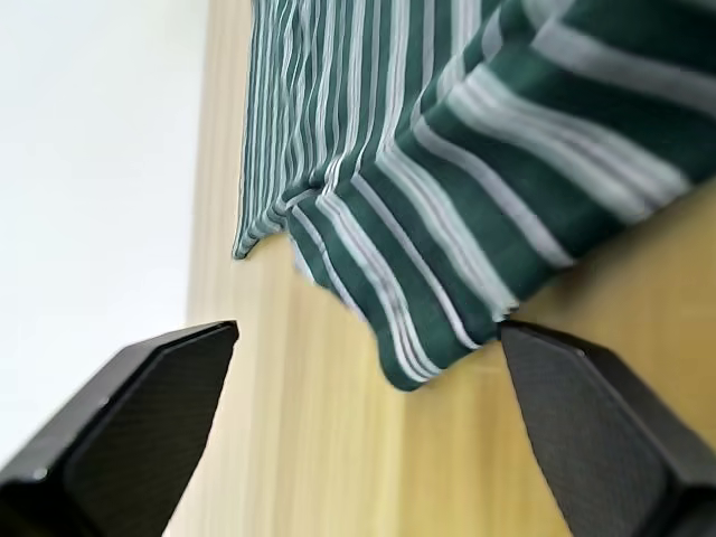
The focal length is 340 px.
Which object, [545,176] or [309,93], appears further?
[309,93]

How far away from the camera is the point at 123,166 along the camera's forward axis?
0.57m

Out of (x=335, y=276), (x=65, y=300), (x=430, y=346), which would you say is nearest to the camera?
(x=430, y=346)

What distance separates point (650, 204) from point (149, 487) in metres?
0.12

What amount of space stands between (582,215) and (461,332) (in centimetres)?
5.0

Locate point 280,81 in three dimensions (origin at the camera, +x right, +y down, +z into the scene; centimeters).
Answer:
(-6.8, -16.7, 27.7)

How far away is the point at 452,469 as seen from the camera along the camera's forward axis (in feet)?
0.40

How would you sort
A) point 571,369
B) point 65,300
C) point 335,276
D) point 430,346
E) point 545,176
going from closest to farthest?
point 571,369 → point 545,176 → point 430,346 → point 335,276 → point 65,300

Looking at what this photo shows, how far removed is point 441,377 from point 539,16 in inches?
4.33

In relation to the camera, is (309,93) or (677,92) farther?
(309,93)

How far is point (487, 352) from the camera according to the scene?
116mm

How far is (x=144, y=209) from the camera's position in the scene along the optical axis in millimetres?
594

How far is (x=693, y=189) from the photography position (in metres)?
0.07

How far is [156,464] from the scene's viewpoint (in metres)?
0.06

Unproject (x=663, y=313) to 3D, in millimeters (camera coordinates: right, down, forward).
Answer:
(71, 6, 79)

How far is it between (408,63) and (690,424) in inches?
5.75

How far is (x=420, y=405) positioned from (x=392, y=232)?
72 millimetres

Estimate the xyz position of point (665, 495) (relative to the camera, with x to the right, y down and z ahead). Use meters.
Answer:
(0.040, 0.028, 0.044)

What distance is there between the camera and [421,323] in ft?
0.42

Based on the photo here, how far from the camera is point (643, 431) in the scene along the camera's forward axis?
0.05 metres

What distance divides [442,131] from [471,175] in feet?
0.05

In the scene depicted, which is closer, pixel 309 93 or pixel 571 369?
pixel 571 369

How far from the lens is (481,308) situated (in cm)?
10.9
